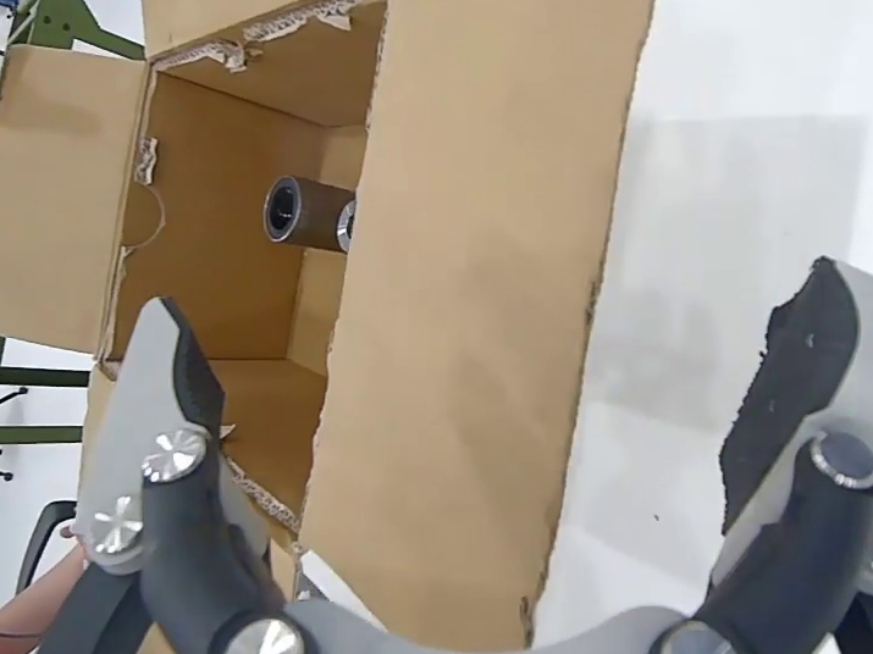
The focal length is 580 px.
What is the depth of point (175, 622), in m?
0.064
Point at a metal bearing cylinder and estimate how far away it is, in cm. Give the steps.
Location: (305, 210)
Edge pixels: (303, 247), (314, 181)
Span in the image = sqrt((314 - 303)^2 + (247 - 181)^2) = 67 px
True span ≈ 4.9 cm
Distance from the camera = focal length * true span / span in the image = 580 * 4.9 / 67 = 42.4 cm
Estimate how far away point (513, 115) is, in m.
0.168
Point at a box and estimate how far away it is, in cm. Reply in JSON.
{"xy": [403, 381], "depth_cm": 19.1}
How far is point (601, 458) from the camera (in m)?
0.324
